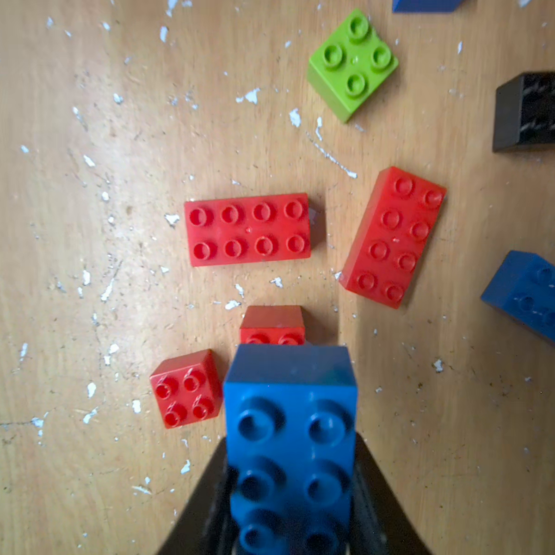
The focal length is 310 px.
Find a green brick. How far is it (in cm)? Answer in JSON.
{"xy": [349, 66], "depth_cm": 14.9}
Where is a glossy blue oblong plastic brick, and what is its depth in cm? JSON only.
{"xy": [531, 290], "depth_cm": 16.4}
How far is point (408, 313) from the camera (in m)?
0.186
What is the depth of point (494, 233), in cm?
17.8
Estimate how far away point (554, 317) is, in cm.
16.5
